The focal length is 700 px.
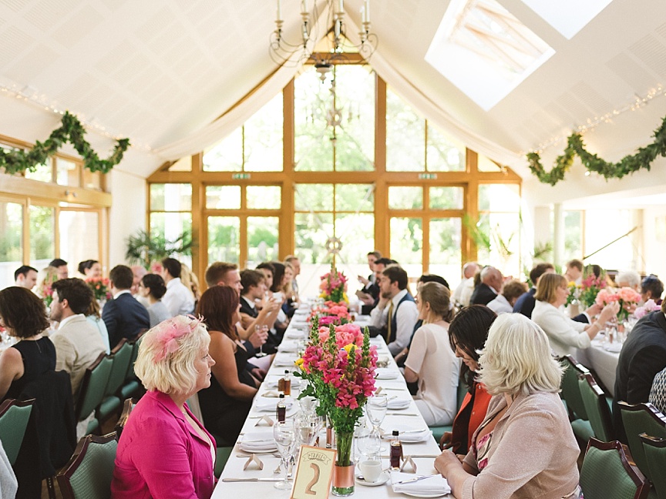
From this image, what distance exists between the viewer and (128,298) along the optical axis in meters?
6.80

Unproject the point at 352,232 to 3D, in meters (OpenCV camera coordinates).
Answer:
(0.43, -0.38, 15.23)

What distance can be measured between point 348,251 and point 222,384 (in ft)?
36.0

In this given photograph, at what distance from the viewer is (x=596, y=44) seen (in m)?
8.00

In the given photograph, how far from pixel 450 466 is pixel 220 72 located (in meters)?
10.8

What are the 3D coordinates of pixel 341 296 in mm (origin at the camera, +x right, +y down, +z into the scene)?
(100, 525, 7855)

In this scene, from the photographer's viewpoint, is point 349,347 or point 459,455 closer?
point 349,347

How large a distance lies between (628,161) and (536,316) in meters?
3.72

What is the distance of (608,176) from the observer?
9538 mm

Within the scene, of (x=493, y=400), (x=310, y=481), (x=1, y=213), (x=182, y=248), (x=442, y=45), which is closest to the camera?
(x=310, y=481)

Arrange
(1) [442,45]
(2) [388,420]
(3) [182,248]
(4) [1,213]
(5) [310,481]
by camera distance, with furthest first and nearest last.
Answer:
1. (3) [182,248]
2. (1) [442,45]
3. (4) [1,213]
4. (2) [388,420]
5. (5) [310,481]

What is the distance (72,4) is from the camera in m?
7.50

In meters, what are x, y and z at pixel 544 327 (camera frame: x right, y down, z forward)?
(1.80, 0.67, 5.94)

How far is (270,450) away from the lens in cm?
311

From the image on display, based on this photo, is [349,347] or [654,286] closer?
[349,347]

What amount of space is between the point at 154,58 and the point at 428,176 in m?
6.89

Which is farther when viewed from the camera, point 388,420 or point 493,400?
point 388,420

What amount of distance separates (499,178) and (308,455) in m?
13.4

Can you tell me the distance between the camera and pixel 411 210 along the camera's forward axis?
1525cm

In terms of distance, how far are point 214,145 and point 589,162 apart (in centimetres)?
813

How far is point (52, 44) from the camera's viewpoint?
7.89 metres

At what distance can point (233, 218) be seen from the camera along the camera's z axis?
1531 cm

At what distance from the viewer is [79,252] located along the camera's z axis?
40.2 ft
